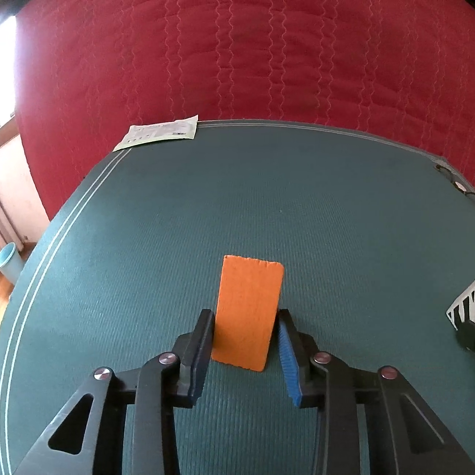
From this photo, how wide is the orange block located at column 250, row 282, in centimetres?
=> Around 2.8 centimeters
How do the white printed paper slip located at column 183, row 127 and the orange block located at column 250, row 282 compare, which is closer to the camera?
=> The orange block
